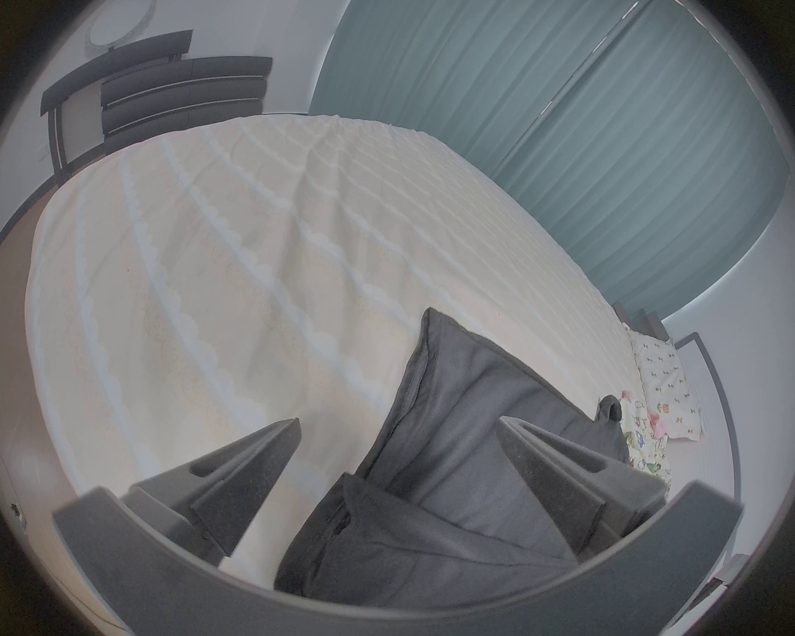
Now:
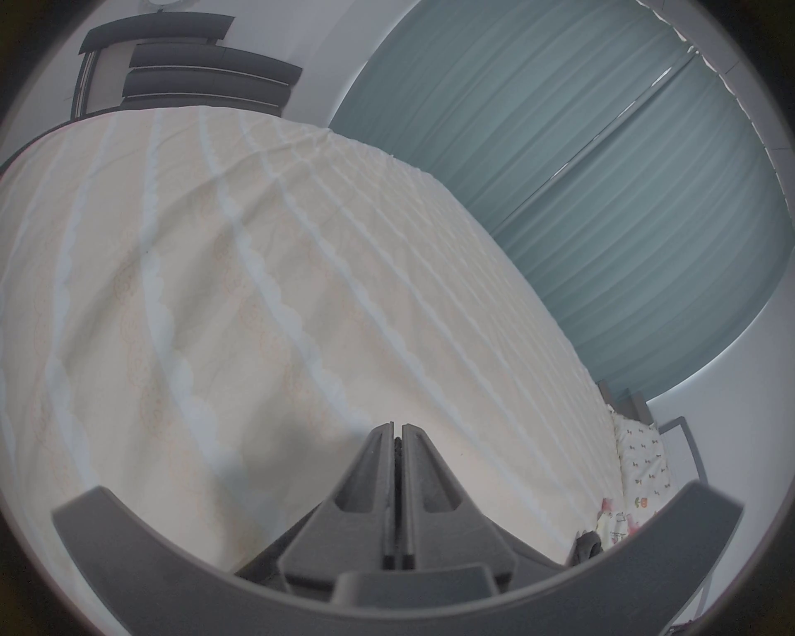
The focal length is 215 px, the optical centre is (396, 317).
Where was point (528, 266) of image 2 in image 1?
[530, 202]
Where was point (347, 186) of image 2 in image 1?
[377, 163]
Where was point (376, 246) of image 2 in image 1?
[416, 204]
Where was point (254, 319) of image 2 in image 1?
[378, 248]
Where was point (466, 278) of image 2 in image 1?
[478, 217]
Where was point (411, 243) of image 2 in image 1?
[435, 198]
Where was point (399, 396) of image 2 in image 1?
[458, 283]
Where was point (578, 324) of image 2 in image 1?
[586, 250]
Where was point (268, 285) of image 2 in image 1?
[375, 232]
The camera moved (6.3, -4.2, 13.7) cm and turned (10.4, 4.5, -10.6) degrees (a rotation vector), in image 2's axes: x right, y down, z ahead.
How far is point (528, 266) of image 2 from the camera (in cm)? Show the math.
In image 1: (530, 202)
Lens distortion: too large to triangulate
Estimated depth ≈ 118.9 cm
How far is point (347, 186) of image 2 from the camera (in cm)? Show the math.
In image 1: (377, 163)
Lens distortion: too large to triangulate
Estimated depth ≈ 32.2 cm
